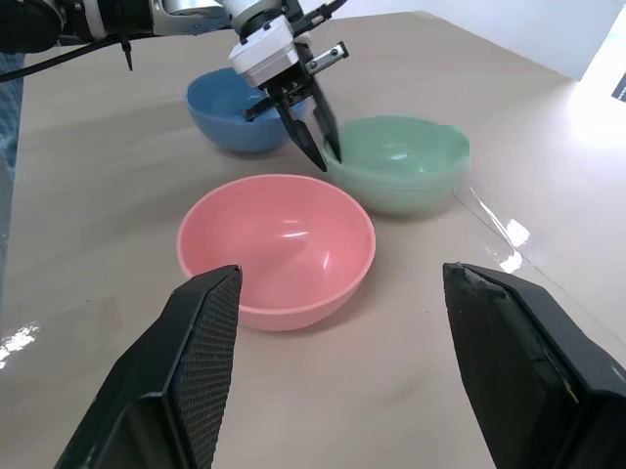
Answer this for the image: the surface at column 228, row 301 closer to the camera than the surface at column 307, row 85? Yep.
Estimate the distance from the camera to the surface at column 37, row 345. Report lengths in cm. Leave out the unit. 25.8
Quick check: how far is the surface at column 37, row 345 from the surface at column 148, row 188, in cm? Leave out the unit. 17.5
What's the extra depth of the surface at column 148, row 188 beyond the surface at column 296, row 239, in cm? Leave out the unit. 5.3
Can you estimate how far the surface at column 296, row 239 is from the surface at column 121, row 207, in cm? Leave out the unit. 17.1
